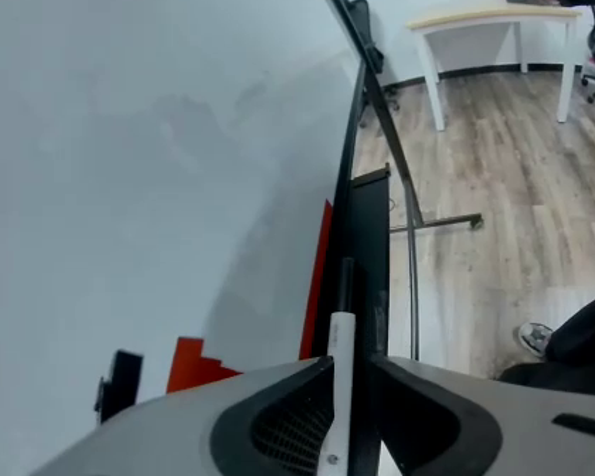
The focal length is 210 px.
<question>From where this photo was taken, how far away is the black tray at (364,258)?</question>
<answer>Depth: 6.1 inches.</answer>
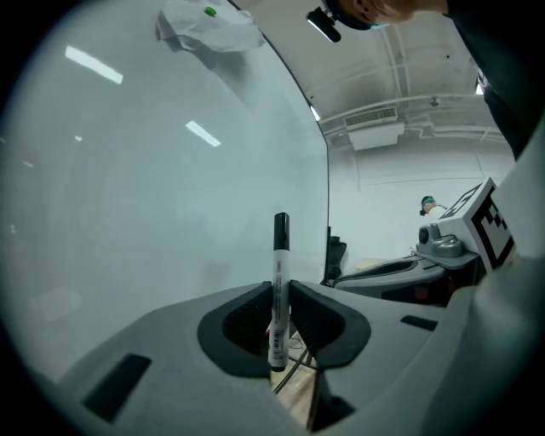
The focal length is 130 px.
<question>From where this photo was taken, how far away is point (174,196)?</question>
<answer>Depth: 4.8 inches.</answer>
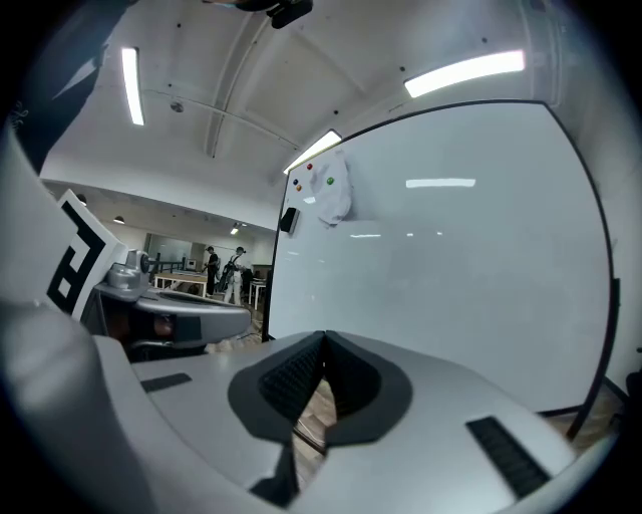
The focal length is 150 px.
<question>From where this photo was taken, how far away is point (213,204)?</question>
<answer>Depth: 108.2 inches.</answer>
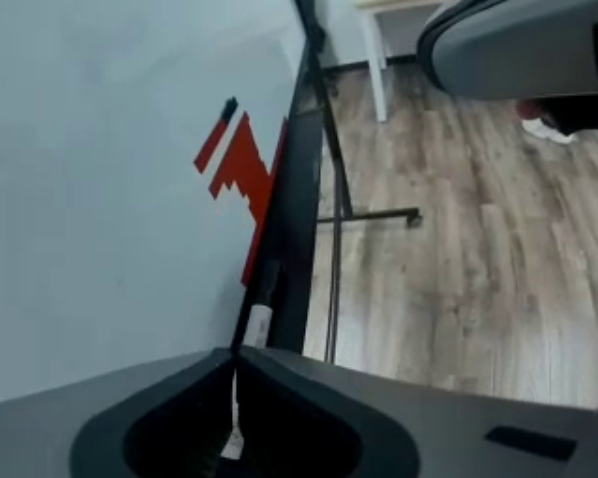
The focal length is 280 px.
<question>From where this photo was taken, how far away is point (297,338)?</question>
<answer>Depth: 8.4 inches.</answer>
